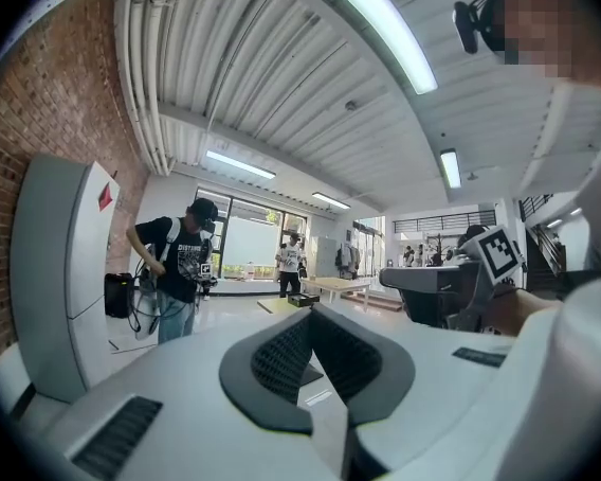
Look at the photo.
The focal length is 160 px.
Q: How far is pixel (370,224) beyond pixel (322,156) as seen from the camera? Answer in centimetres. Roughly is fine.
A: Compared with pixel (322,156), pixel (370,224) is farther from the lens by 285 cm.
Q: In this image, which is closer: pixel (315,298) or pixel (384,168)?
A: Depth-wise, of pixel (315,298) and pixel (384,168), the nearer is pixel (315,298).
Q: Please tell me the depth of pixel (251,108) as seen from the camera. Answer in centimetres. Roughly is fine.
A: From the lens, pixel (251,108) is about 153 cm away.
Q: depth of pixel (407,175)
Answer in centimetres. Roughly is fine.
A: The depth of pixel (407,175) is 244 cm.
Q: Please report the distance between the lens and pixel (220,123). Answer in centimetres. Roughly is fine.
A: Pixel (220,123) is at a depth of 175 cm.
Q: How far does pixel (220,123) sit from pixel (315,298)? Answer in centimetres. Roughly is fine.
A: The estimated distance from pixel (220,123) to pixel (315,298) is 247 cm.
